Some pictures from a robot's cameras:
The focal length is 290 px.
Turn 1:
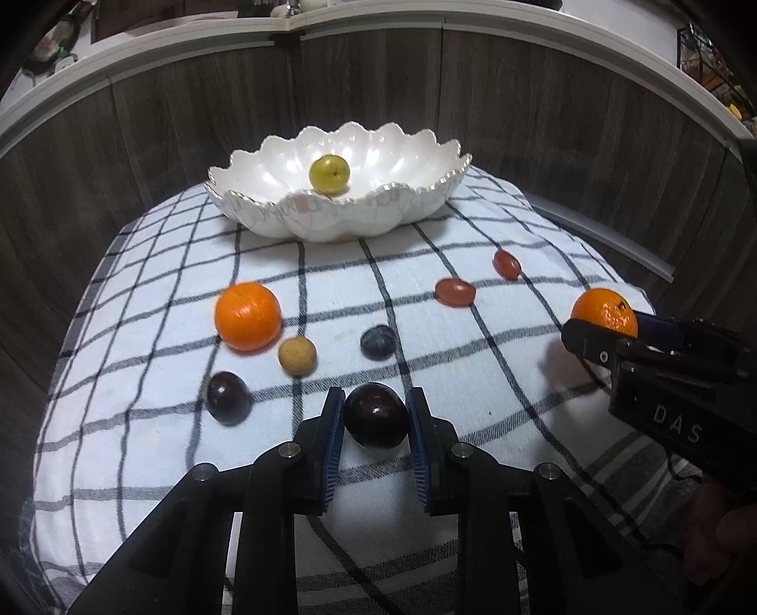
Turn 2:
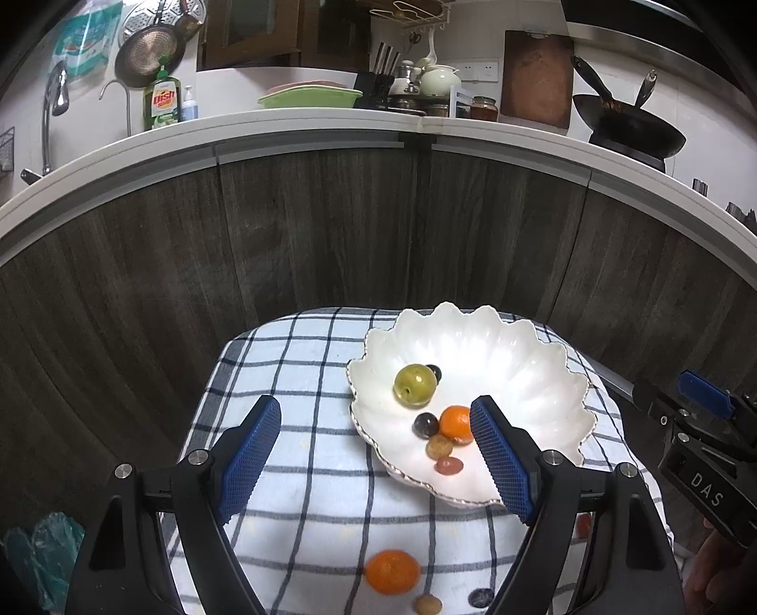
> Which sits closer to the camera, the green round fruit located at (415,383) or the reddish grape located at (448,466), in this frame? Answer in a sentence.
It looks like the reddish grape is nearer.
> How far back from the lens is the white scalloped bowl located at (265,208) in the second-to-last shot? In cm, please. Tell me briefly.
19.5 cm.
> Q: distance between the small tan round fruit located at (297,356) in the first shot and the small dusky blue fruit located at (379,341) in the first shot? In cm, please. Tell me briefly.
Straight line: 4.8 cm.
